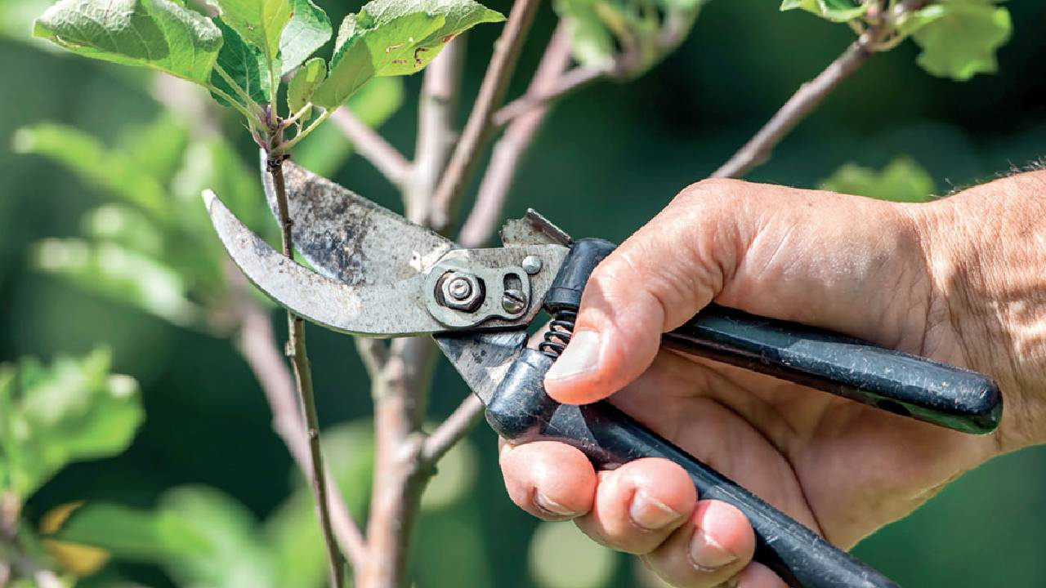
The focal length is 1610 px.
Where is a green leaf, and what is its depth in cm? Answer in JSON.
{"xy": [119, 276], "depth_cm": 51.8}
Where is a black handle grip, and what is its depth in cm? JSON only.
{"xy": [842, 367], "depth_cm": 37.9}
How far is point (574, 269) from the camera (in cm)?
39.4
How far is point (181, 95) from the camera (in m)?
0.583
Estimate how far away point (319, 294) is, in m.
0.376
